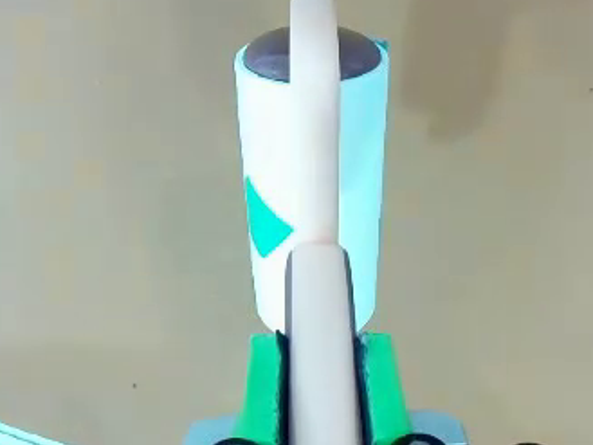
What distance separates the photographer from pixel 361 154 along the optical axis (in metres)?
0.177

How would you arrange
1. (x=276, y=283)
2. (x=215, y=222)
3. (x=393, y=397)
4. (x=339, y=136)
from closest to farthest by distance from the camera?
(x=393, y=397) → (x=339, y=136) → (x=276, y=283) → (x=215, y=222)

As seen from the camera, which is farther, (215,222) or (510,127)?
(215,222)

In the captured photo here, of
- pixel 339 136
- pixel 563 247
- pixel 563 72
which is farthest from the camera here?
pixel 563 247

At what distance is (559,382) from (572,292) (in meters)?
0.061

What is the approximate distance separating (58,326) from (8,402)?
10.9 centimetres

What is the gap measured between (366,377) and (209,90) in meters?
0.261

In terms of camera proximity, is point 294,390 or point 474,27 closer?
point 294,390

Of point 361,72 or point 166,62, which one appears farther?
point 166,62

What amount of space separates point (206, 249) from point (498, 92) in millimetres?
194

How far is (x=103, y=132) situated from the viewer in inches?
15.21

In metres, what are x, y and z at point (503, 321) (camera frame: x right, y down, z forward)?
(0.120, 0.058, 0.363)

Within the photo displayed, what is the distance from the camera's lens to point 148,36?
1.178 feet

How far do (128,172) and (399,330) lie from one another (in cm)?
19.0

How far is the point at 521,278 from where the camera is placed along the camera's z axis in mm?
352

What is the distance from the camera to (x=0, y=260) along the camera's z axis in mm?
442

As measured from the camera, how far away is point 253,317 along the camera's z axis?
40.2 cm

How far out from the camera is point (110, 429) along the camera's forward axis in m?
0.469

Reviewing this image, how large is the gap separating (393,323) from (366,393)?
0.257 m

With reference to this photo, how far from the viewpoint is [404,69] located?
1.082 ft

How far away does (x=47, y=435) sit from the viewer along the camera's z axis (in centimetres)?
49.0

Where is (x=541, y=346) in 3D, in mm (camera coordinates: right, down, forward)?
(144, 74, 362)

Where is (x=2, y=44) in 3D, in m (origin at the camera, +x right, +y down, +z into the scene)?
(-0.192, -0.115, 0.384)
